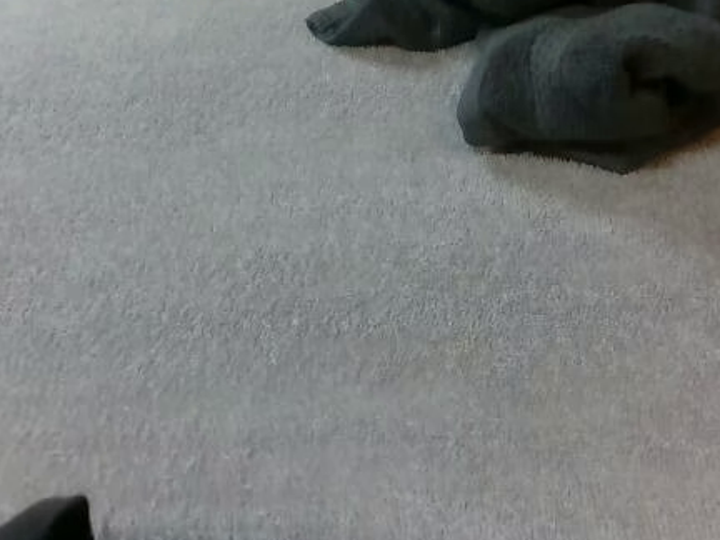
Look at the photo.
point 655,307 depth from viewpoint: 0.42 metres
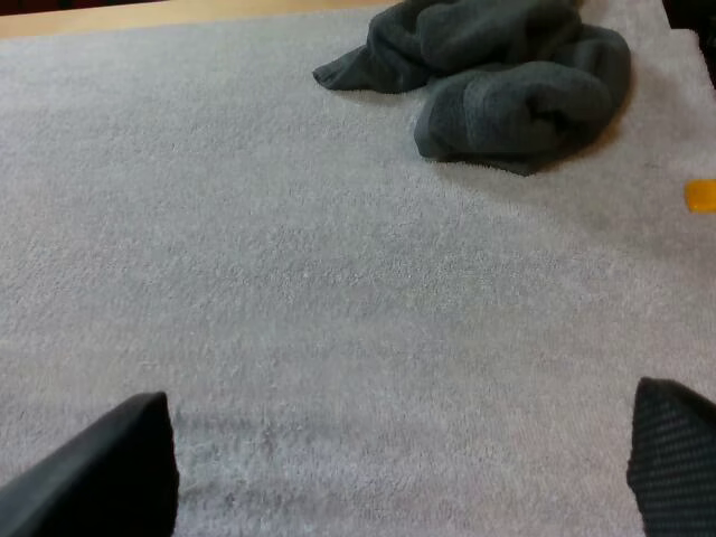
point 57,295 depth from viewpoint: 0.48 metres
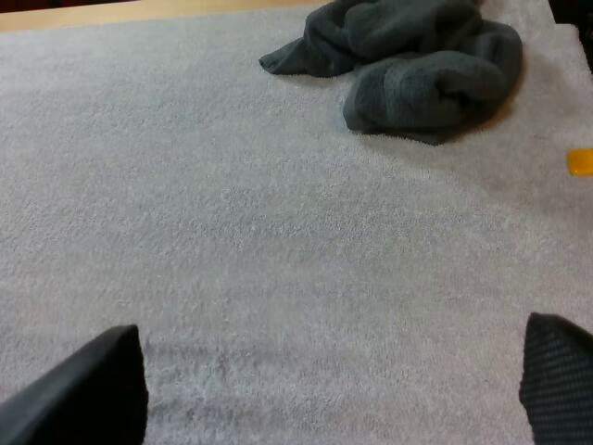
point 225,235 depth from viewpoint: 0.45 metres
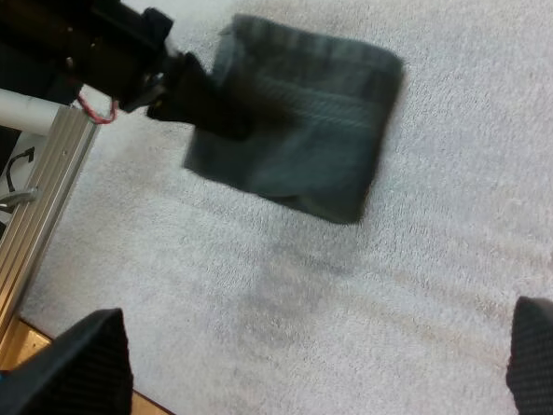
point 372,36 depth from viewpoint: 0.52 metres
